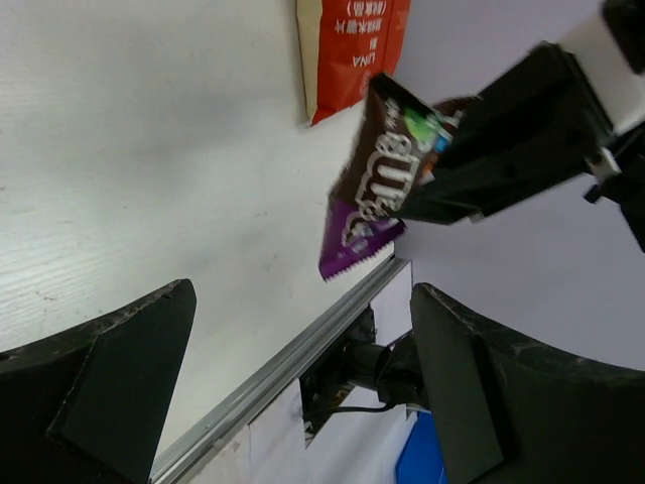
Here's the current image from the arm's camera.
How far does the packet at pixel [353, 37] sit to either side of the jaws, in cm? A rough figure will do. Answer: My estimate is 4 centimetres right.
What is the forward (approach-axis) distance from the jaw tips to the packet at pixel [353, 37], in cm? A rough figure will do. Answer: 33 centimetres more.
